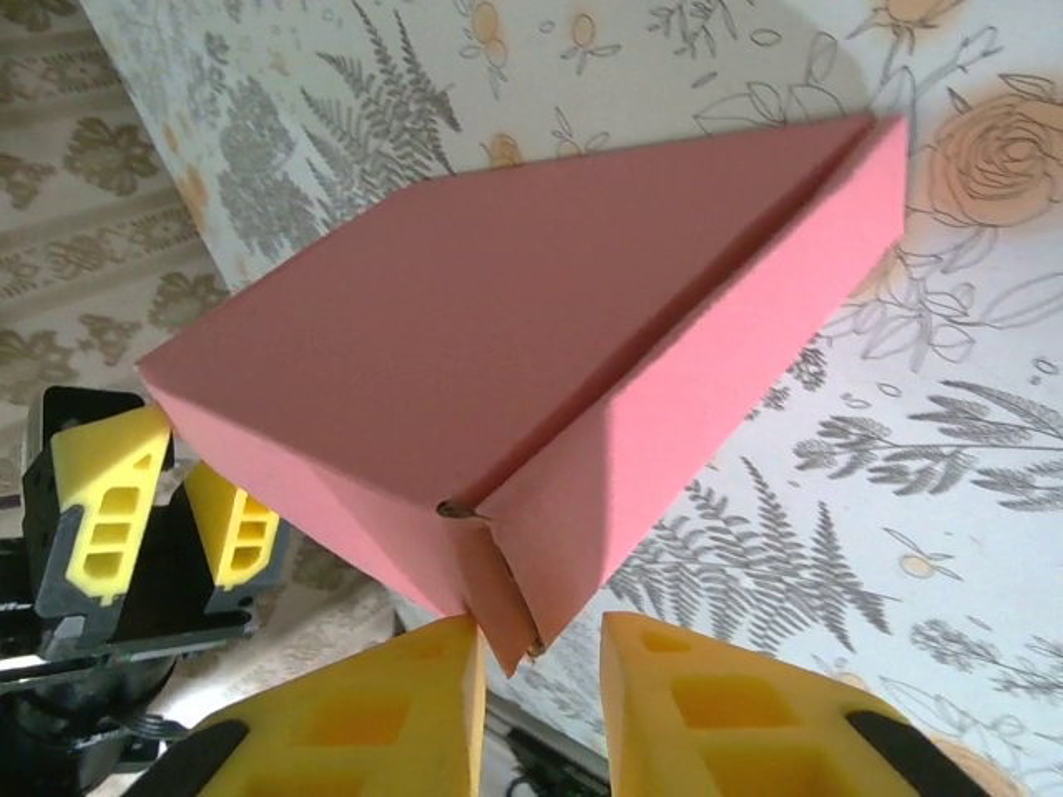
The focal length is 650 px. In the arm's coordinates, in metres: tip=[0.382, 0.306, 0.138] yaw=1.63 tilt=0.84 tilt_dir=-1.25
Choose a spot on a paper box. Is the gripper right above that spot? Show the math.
Paper box: at (474, 389)
Where the gripper would land: (550, 639)
Gap right in the image ≈ -0.031 m
Gap up in the image ≈ 0.023 m
Image right, in the arm's axes = (cos(yaw), sin(yaw)) = (cos(1.63), sin(1.63)) = (-0.059, 0.998)
Image up, in the arm's axes = (-sin(yaw), cos(yaw)) = (-0.998, -0.059)
Move = gap right * image right + gap up * image up = -0.031 * (-0.059, 0.998) + 0.023 * (-0.998, -0.059) = (-0.021, -0.032) m
Goal = tip + move = (0.382, 0.306) + (-0.021, -0.032) = (0.361, 0.274) m
Distance to move = sqrt((-0.021)^2 + (-0.032)^2) = 0.038 m
Lined up (within 0.02 m)? 0.038 >= 0.02, so no
